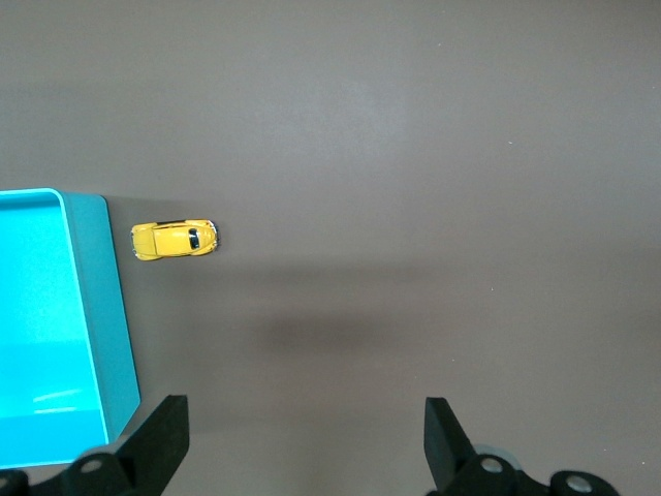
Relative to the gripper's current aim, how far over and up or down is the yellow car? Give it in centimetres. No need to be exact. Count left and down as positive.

[19, -5]

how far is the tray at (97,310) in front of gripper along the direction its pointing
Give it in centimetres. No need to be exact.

30

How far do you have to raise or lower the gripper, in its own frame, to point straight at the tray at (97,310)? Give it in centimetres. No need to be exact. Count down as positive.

3

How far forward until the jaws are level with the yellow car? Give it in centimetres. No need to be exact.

34

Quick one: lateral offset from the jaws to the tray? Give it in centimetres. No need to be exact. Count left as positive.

27

